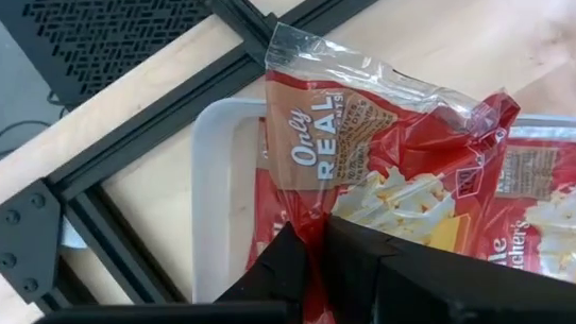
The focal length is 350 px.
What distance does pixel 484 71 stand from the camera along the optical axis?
24.9 cm

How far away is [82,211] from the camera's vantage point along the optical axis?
0.230 meters

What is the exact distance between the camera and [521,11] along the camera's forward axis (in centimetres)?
24.6

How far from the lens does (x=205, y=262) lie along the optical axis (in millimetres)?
245

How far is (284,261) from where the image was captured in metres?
0.075

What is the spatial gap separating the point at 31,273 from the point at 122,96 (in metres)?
0.136

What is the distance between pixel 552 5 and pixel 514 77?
0.053 meters

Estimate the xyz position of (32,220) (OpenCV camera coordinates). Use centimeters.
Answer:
(-17.2, 3.9, 22.4)

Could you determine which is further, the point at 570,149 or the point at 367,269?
the point at 570,149

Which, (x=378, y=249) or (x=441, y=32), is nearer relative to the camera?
(x=378, y=249)

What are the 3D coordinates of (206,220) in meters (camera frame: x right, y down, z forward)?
(-0.058, 0.042, 0.242)

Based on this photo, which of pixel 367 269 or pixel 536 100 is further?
pixel 536 100

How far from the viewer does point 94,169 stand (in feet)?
0.777

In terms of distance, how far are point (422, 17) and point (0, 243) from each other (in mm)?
329

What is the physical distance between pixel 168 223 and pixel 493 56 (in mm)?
264

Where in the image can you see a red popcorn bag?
[362,140]

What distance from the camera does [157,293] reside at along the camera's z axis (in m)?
0.228

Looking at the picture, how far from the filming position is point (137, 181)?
25.0 centimetres
